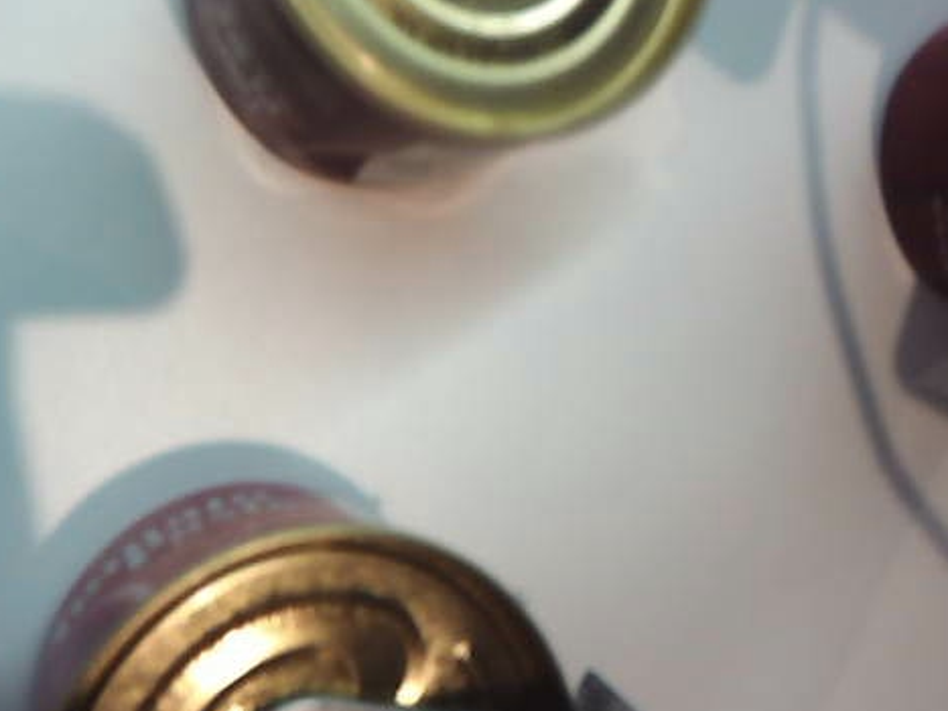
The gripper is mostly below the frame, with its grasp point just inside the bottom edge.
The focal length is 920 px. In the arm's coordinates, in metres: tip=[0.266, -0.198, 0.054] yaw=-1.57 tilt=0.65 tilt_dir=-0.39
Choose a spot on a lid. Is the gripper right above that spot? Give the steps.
Lid: at (309, 701)
Spot straight below the gripper: (258, 706)
Gap right in the image ≈ 0.003 m
Gap up in the image ≈ 0.003 m
Image right, in the arm's axes = (cos(yaw), sin(yaw)) = (cos(-1.57), sin(-1.57)) = (0.001, -1.000)
Image up, in the arm's axes = (-sin(yaw), cos(yaw)) = (1.000, 0.001)
Move = gap right * image right + gap up * image up = 0.003 * (0.001, -1.000) + 0.003 * (1.000, 0.001) = (0.003, -0.003) m
New position = tip + move = (0.266, -0.198) + (0.003, -0.003) = (0.269, -0.201) m
Distance to move = sqrt(0.003^2 + (-0.003)^2) = 0.004 m
Lined up (within 0.02 m)? 0.004 < 0.02, so yes
